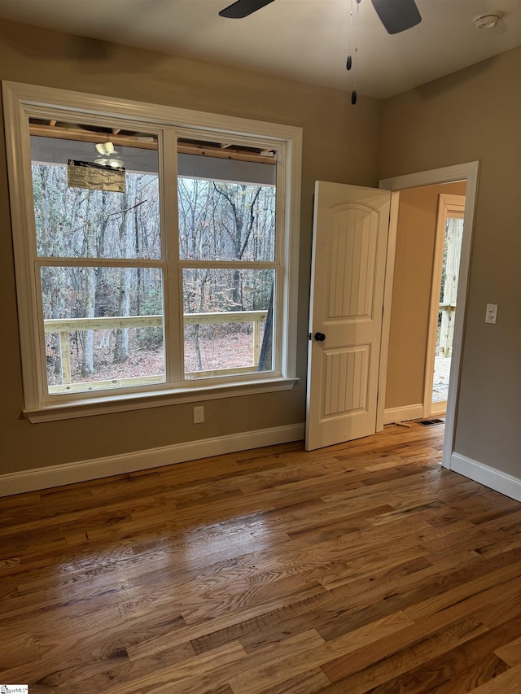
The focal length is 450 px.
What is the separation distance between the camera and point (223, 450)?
11.2 ft

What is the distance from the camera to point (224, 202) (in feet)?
10.5

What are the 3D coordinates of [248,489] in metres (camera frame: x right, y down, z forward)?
(-0.08, 0.92, 2.90)

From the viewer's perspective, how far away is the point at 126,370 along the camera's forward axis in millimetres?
3078

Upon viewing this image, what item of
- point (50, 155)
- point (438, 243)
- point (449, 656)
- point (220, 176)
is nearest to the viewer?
point (449, 656)

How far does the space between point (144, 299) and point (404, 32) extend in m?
2.20

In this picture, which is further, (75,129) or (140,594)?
(75,129)

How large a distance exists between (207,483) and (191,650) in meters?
1.30

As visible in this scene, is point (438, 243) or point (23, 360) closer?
point (23, 360)

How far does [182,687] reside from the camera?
153 cm

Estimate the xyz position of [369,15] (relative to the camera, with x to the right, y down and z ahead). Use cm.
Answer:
(56, -170, 229)

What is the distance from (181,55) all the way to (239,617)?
3136 millimetres

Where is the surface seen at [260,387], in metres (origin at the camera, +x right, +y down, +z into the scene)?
(0.00, 0.32, 3.47)

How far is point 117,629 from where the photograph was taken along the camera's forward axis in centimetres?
178

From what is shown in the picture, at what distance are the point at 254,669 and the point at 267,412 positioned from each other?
2045 millimetres

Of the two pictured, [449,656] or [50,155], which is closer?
[449,656]

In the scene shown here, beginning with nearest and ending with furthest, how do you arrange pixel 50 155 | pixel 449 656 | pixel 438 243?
1. pixel 449 656
2. pixel 50 155
3. pixel 438 243

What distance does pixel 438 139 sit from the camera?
3.16 meters

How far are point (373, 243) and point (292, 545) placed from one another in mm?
2324

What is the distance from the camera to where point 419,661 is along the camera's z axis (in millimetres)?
1653

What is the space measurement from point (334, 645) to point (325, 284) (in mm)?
2305

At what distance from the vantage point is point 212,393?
10.8 ft

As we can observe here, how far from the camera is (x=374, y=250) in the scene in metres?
3.55
